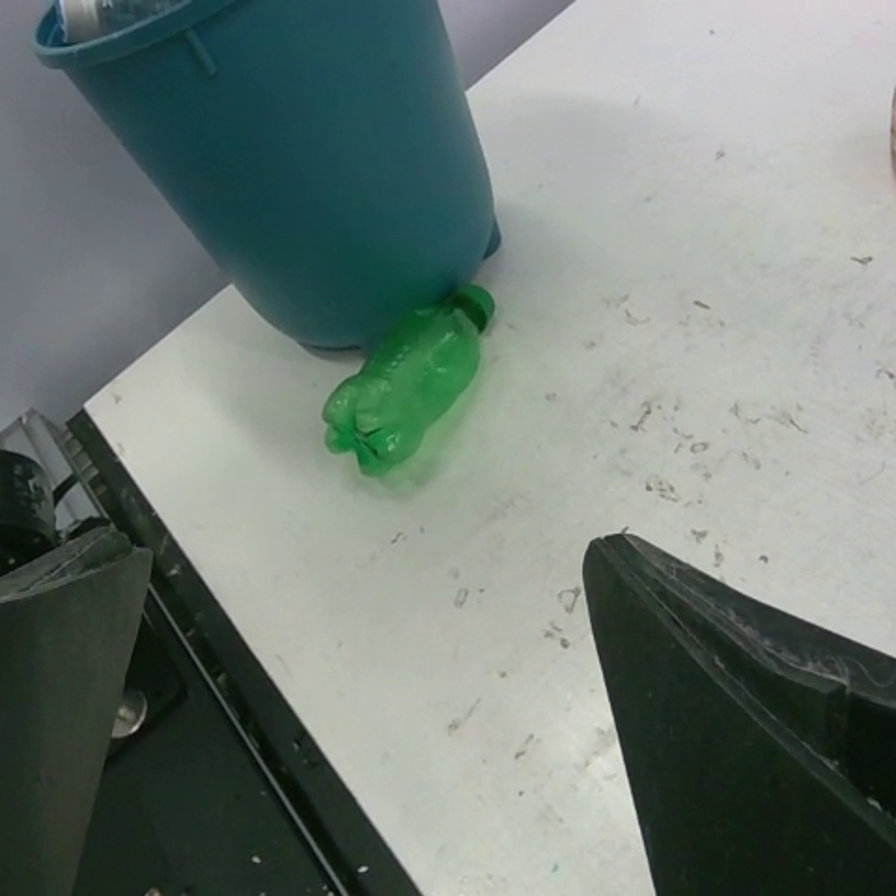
How far forward is the round teal-blue plastic bin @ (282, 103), measured from the fingertips along where the gripper points?
Options: 698 mm | 337 mm | 78 mm | 162 mm
337 mm

How far forward is the green bottle, measured from the fingertips along where the gripper points?
Options: 54 mm | 118 mm | 25 mm | 257 mm
257 mm

Is the round teal-blue plastic bin located on the left relative to the gripper in this image?
Options: Yes | No
Yes

Please say if the green bottle is on the left or right of the tool.
Options: left | right
right

